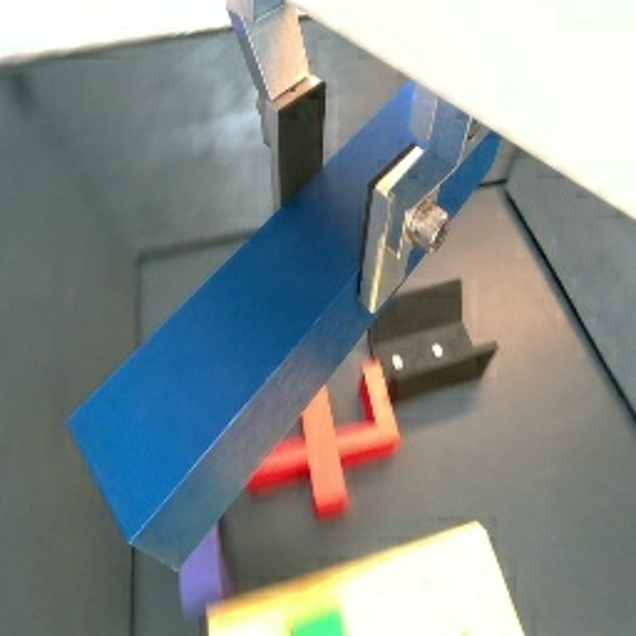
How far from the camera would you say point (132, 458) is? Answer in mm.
Looks like 125 millimetres.

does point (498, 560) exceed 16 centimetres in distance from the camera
Yes.

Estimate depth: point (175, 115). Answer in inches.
19.9 inches, roughly.

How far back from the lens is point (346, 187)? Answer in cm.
The camera is 17.6 centimetres from point (346, 187).

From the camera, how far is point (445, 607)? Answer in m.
It's 0.300 metres away.

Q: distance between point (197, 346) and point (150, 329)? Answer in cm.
I get 37.1 centimetres.

